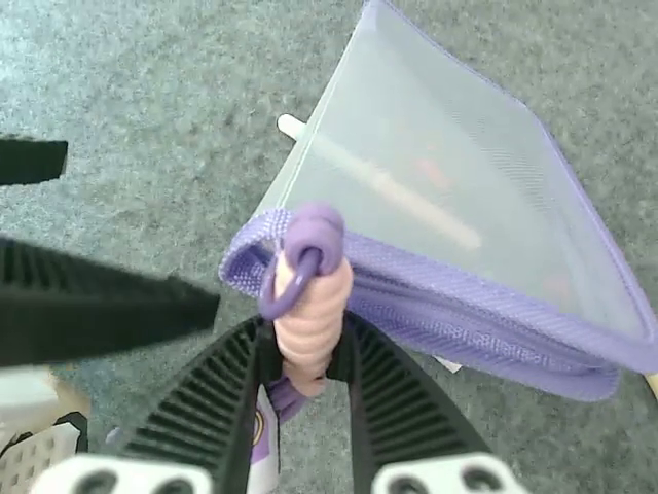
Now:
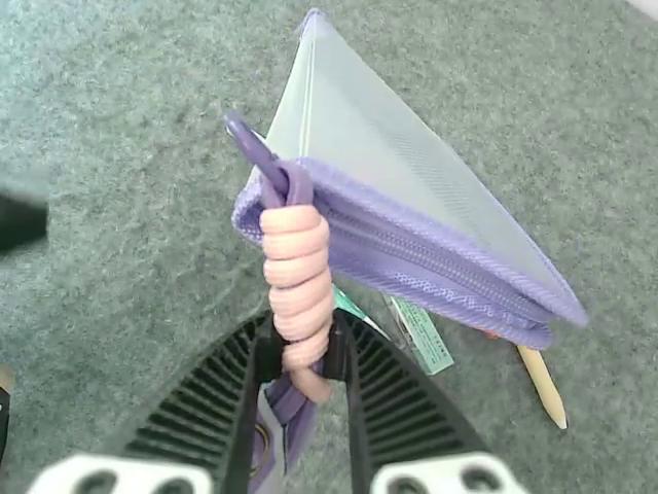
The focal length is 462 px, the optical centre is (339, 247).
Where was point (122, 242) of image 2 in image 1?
[182, 256]
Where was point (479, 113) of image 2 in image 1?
[560, 76]
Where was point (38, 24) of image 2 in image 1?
[81, 38]
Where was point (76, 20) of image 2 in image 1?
[117, 29]
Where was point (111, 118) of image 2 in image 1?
[160, 128]
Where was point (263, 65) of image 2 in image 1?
[311, 52]
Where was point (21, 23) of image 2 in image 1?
[65, 39]
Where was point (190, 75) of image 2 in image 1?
[236, 73]
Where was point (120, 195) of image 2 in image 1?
[176, 207]
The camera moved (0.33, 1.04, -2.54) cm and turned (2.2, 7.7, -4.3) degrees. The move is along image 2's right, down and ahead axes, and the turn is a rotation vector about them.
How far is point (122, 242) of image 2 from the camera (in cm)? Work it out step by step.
Same point in image 1: (182, 256)
Lens distortion: small
With the camera's turn undone = (182, 256) rotated by (-2.2, -7.7, 4.3) degrees = (108, 260)
Disparity in y = 260 - 242 = 18 px
Pixels from centre = 260 - 247 = 13 px
Depth = (focal length * move down - pixels from centre * move ahead) / disparity = (462 * 1.04 - 13 * (-2.54)) / 18 = (480.48 - (-33.02)) / 18 = 513.5 / 18 = 28.5 cm
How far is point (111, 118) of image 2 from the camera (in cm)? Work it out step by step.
Same point in image 1: (160, 128)
Lens distortion: small
With the camera's turn undone = (160, 128) rotated by (-2.2, -7.7, 4.3) degrees = (96, 124)
Disparity in x = 96 - 111 = -15 px
Pixels from centre = 96 - 339 = -243 px
Depth = (focal length * move right - pixels from centre * move ahead) / disparity = (462 * 0.33 - (-243) * (-2.54)) / (-15) = (152.46 - 617.22) / (-15) = -464.76 / (-15) = 31.0 cm
